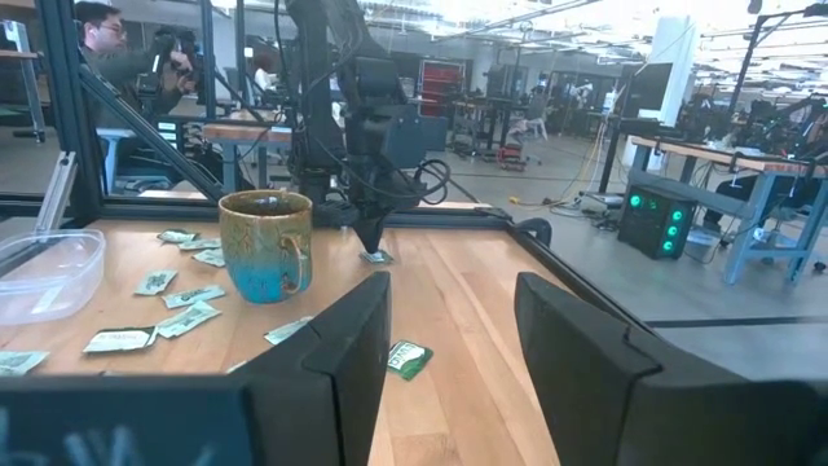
> What translation, sideways and vertical only, points the jaws at the loose packet? Tell me briefly.
2 cm to the left and 20 cm down.
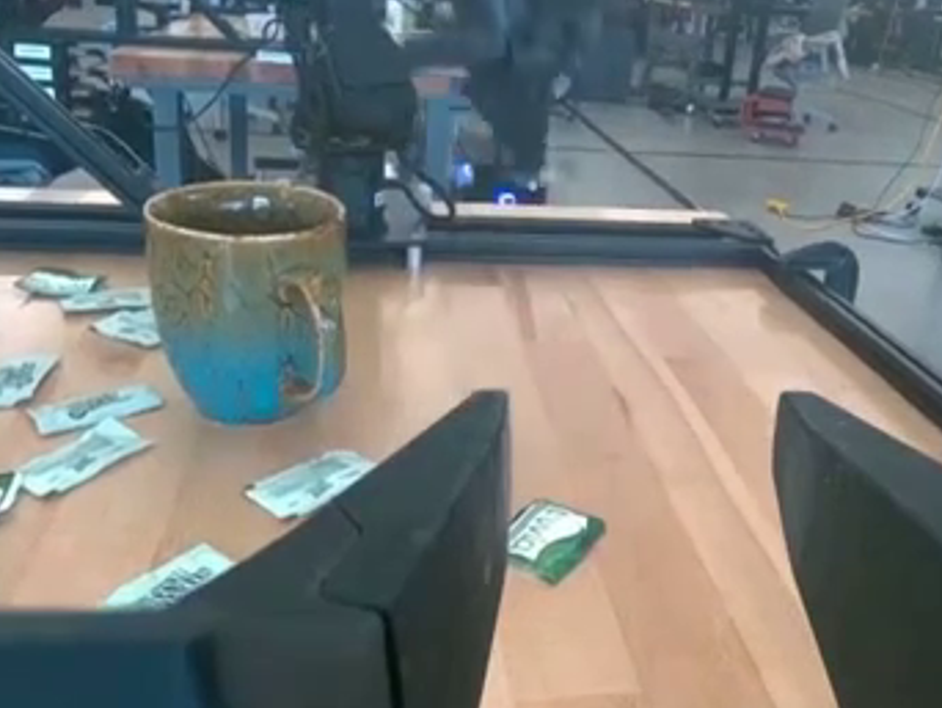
> What translation, sideways and vertical only, points the jaws at the loose packet? Tell me briefly.
1 cm to the left and 19 cm down.
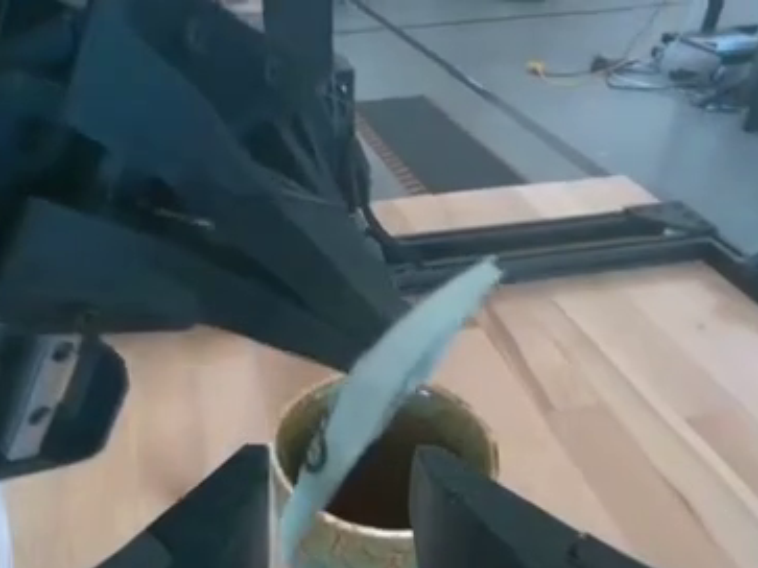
> What translation, sideways and vertical only, points the jaws at the mug @ (376, 502)? Tell me briefly.
4 cm to the right and 13 cm down.
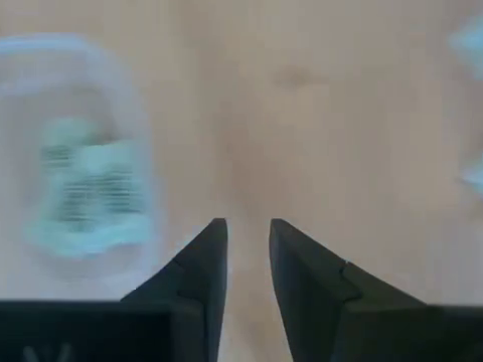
> What translation, sideways and vertical only, points the jaws at the bin @ (35, 151)? Tell me briefly.
11 cm to the left and 1 cm up.
